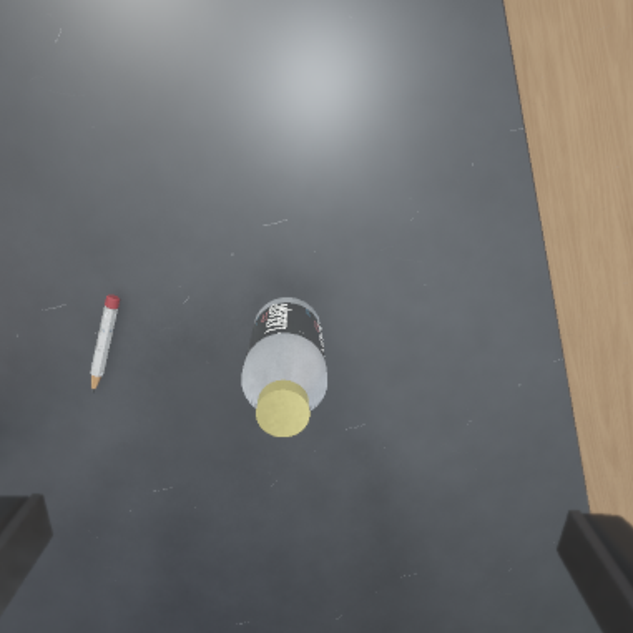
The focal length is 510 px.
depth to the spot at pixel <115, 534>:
47.0 centimeters
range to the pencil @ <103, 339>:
40.2 centimeters
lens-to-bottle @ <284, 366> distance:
29.8 centimeters
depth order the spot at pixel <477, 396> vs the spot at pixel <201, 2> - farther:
the spot at pixel <477, 396>
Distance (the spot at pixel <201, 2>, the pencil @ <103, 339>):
24.3 centimeters
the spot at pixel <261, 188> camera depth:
38.2 centimeters
